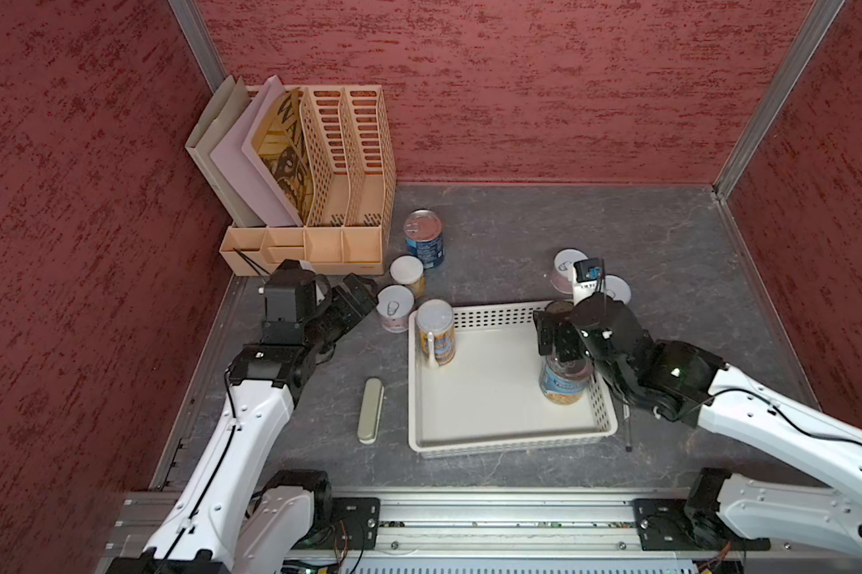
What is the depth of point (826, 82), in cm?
92.0
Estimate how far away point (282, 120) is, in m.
1.01
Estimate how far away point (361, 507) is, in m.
0.77
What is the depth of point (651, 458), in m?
0.82
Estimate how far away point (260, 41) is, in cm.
96.7
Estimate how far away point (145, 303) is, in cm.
81.9
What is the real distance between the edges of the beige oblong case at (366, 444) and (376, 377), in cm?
11.1
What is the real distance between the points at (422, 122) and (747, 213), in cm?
82.6
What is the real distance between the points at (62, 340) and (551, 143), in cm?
98.8
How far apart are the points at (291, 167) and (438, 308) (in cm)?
46.8
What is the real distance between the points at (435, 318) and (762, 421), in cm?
50.4
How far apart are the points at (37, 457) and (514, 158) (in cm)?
100.8
